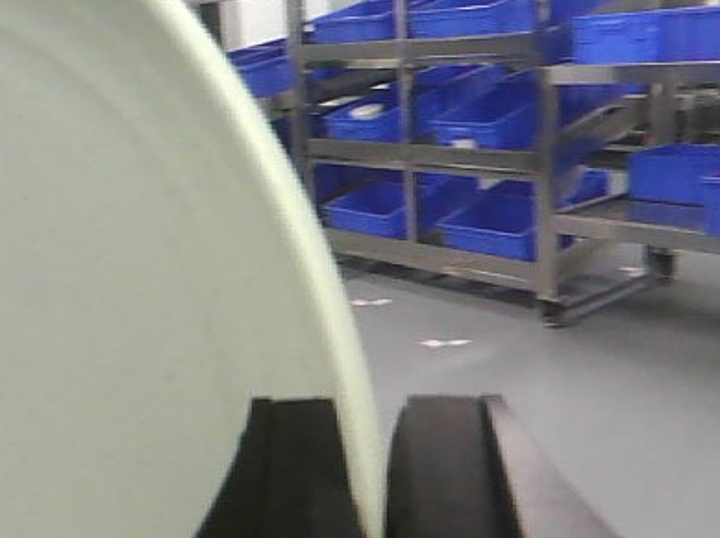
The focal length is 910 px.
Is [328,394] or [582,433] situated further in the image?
[582,433]

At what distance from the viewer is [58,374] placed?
163mm

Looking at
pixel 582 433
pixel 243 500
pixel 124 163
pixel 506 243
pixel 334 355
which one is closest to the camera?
pixel 243 500

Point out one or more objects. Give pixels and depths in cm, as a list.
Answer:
- plate (10, 318): 16.7 cm

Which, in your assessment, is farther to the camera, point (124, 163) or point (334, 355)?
point (124, 163)

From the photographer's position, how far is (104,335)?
0.158 metres

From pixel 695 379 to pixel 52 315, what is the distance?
2.491 metres

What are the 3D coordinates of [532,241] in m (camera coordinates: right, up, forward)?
(0.561, 0.091, 2.987)

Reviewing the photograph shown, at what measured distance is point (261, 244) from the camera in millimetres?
134

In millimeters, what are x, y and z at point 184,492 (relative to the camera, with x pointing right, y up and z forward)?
(-29, -36, 154)

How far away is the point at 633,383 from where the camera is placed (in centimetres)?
246.8

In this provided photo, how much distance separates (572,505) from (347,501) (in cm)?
2.3

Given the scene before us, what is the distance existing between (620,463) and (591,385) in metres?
0.418

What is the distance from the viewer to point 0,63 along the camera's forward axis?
0.523 feet

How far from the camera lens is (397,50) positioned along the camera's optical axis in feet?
10.602

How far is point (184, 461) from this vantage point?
15.3cm

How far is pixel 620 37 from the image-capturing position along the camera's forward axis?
2.544 m
